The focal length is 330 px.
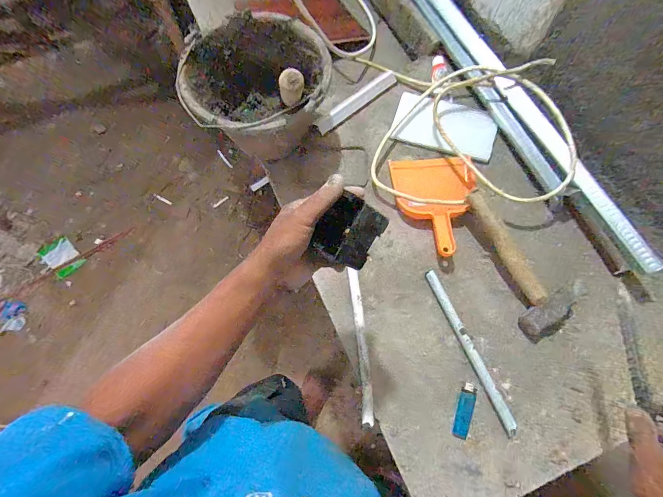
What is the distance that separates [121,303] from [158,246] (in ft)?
0.86

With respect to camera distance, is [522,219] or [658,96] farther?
[522,219]

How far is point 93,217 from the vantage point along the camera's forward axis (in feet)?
4.61

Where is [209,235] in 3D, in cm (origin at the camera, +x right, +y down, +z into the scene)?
(-51.5, -5.6, 140.0)

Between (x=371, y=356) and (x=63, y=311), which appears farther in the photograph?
(x=63, y=311)

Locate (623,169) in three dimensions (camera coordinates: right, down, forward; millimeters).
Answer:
(497, -134, 561)

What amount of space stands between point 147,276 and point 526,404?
4.421ft

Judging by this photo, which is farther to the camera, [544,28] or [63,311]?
[63,311]

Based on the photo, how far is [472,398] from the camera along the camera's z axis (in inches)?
21.12

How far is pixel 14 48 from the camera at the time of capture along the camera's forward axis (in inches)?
53.86

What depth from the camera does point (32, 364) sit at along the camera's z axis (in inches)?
47.51

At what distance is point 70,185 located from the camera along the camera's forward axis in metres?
1.43

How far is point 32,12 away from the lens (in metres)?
1.25

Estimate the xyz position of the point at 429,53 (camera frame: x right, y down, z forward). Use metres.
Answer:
(0.219, -0.437, 0.739)

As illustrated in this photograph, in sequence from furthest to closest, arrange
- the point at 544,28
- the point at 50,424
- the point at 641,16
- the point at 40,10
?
the point at 40,10, the point at 544,28, the point at 641,16, the point at 50,424

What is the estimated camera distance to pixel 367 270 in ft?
1.98

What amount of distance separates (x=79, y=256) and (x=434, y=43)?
4.885 ft

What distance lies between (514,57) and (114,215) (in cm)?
152.9

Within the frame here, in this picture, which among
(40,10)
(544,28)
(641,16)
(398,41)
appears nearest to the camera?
(641,16)

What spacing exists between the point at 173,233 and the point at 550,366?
1.37 metres

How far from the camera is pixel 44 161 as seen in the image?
4.718ft

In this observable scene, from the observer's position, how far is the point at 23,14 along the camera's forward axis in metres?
1.25

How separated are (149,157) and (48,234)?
51.2 centimetres
